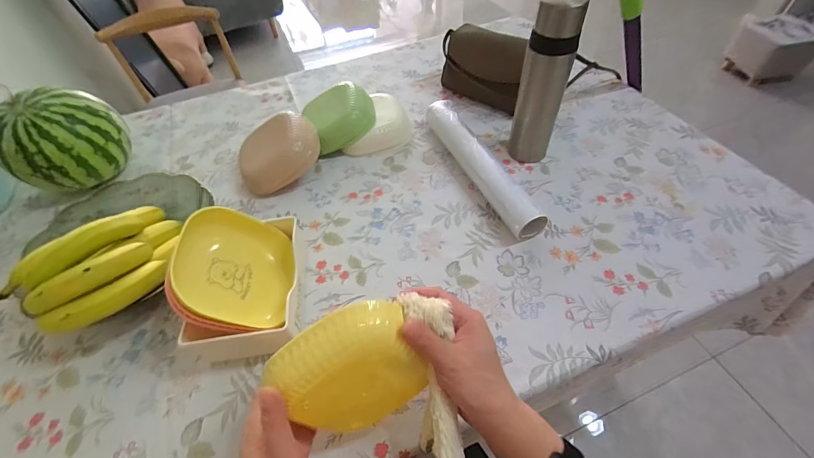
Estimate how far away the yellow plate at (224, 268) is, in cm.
42.6
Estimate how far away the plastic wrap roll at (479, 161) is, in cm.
58.1
